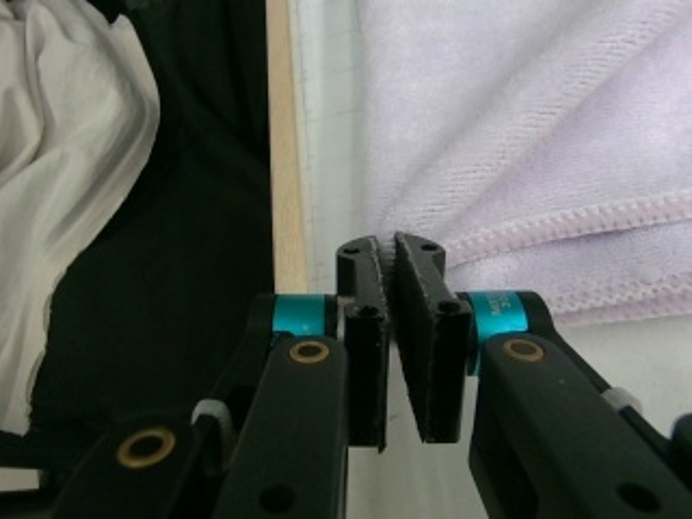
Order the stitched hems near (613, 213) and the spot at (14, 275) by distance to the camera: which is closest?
The stitched hems near (613, 213).
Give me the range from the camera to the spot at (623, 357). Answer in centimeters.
11.5 cm.
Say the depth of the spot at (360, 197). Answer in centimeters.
14.2 cm.
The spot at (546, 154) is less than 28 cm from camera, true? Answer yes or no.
Yes.
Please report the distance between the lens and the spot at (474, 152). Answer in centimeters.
12.7 cm.
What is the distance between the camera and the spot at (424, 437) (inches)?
3.3 in.
